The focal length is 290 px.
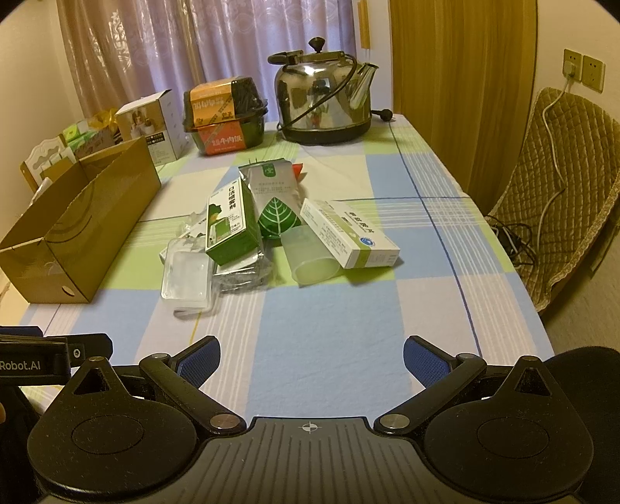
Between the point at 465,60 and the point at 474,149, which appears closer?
the point at 465,60

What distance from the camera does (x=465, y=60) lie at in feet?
1.889

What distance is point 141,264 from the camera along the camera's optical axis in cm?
38.8

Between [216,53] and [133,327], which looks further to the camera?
[216,53]

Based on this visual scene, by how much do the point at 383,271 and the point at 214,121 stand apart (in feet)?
1.622

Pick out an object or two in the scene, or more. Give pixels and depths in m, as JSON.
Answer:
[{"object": "cloudy plastic cup", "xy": [310, 258], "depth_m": 0.311}, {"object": "long white carton", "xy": [349, 233], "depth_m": 0.311}, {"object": "shiny steel kettle", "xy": [324, 101], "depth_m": 0.521}, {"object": "silvery foil pouch", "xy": [271, 194], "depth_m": 0.396}]

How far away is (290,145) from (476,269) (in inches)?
19.06

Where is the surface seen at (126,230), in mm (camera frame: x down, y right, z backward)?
(-70, -325, -441)

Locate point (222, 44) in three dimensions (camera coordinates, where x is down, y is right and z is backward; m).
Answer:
(-1.209, -0.467, -1.163)

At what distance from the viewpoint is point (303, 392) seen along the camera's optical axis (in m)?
0.237

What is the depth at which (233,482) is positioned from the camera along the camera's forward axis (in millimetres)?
39

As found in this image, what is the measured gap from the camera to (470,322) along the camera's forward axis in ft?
0.859

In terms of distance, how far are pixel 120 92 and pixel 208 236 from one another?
5.983 ft

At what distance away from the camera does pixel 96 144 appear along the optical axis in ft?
3.440

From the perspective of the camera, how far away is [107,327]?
1.005 feet

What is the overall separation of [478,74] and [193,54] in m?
1.379

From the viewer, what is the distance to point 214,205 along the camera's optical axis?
350mm

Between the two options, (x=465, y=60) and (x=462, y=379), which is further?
(x=465, y=60)
